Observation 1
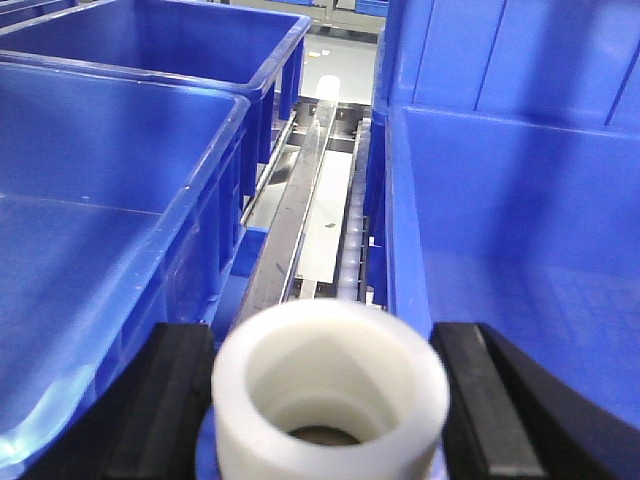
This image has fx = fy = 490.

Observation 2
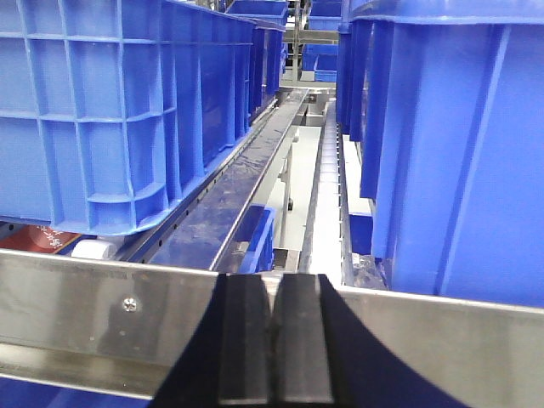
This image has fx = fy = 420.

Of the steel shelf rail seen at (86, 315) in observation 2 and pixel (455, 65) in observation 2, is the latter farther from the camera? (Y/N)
N.

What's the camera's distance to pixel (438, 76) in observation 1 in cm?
49 cm.

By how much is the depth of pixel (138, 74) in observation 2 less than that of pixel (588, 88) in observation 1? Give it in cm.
20 cm.

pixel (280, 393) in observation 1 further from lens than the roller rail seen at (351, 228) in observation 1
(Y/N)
N.

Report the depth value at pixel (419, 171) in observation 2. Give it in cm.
23 cm.

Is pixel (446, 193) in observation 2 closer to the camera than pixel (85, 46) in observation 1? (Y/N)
Y.

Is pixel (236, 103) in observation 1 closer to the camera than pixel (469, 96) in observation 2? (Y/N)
N.

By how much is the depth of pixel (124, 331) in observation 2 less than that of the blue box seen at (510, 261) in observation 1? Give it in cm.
32 cm.

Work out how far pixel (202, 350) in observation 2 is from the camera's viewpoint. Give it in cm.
8 cm.

